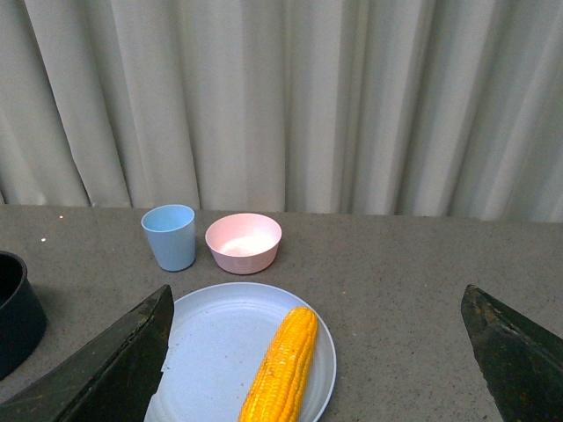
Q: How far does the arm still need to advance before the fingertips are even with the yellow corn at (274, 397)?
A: 11.4 centimeters ahead.
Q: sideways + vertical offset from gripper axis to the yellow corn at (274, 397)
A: Shift 1.5 centimeters left and 23.1 centimeters down.
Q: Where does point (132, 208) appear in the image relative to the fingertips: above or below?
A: In the image, point (132, 208) is above the fingertips.
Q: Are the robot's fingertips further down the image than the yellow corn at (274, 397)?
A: No.
